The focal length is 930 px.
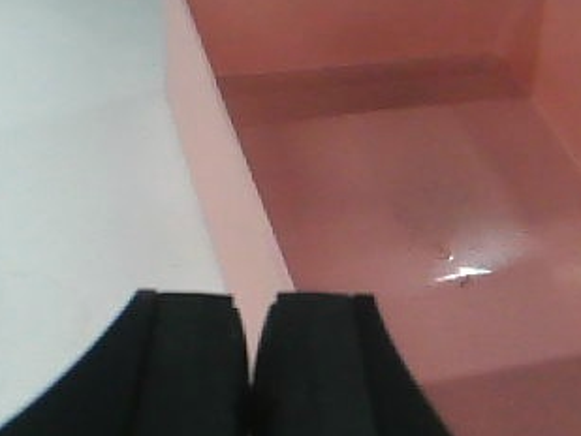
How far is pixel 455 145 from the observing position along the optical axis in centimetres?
50.2

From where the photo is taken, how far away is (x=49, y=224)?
422mm

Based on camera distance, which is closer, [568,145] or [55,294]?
[55,294]

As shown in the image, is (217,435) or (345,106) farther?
(345,106)

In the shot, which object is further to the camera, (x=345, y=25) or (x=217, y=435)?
(x=345, y=25)

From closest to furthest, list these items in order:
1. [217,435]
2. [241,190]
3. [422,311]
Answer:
[217,435] → [241,190] → [422,311]

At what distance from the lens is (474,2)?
1.710ft

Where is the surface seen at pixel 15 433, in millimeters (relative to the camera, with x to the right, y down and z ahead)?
(-24, 19, 82)

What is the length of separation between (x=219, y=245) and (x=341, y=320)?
30.7 centimetres

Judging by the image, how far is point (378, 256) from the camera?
0.442 m

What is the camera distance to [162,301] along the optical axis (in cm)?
11.1

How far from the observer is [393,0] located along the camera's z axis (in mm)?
502

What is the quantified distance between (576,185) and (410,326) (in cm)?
14.0

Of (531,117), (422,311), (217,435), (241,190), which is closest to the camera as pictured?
(217,435)

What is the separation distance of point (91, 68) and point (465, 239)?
0.216 metres

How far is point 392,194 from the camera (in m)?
0.470

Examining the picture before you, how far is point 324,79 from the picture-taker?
518 mm

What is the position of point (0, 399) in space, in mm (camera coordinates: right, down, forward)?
(-115, 72, 368)

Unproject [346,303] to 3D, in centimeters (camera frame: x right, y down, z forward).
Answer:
(0.7, 1.0, 11.3)

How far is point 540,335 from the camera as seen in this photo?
427mm

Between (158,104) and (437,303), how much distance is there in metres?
0.179

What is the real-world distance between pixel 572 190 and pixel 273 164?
15.7cm

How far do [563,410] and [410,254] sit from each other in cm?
9.5
